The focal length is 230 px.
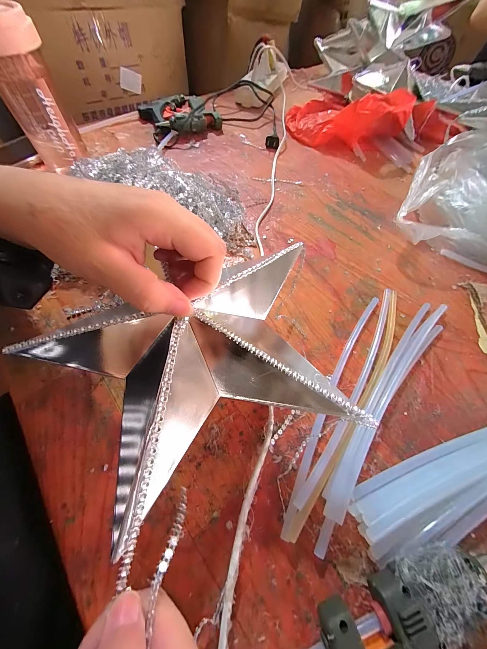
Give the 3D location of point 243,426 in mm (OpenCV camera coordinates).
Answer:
(0, 95, 219)

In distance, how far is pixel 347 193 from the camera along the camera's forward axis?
0.412 metres

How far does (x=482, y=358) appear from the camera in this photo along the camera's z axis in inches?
10.30

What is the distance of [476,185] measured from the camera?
33.5 centimetres

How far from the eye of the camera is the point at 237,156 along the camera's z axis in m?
0.465

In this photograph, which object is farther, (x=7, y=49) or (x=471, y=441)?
(x=7, y=49)

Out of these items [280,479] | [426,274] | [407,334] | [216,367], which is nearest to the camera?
[216,367]

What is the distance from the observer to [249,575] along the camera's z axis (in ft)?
0.555

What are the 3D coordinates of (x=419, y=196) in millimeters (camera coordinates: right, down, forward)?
(254, -185, 336)

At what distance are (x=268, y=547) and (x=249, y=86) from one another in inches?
32.59

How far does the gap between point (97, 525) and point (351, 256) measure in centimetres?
39.8

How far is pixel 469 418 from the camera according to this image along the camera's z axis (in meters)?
0.228

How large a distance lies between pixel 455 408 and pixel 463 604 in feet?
0.492

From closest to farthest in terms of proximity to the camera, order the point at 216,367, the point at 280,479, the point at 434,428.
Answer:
1. the point at 216,367
2. the point at 280,479
3. the point at 434,428

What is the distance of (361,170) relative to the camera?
0.452 metres

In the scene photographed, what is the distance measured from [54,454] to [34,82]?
0.462 metres

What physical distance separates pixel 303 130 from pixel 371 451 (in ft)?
1.947

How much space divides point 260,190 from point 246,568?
0.475m

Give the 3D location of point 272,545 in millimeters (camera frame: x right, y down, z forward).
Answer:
(22, 168, 177)

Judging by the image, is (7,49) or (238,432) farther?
(7,49)

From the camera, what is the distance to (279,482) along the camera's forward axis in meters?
0.194

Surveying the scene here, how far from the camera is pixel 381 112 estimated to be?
42.0 cm
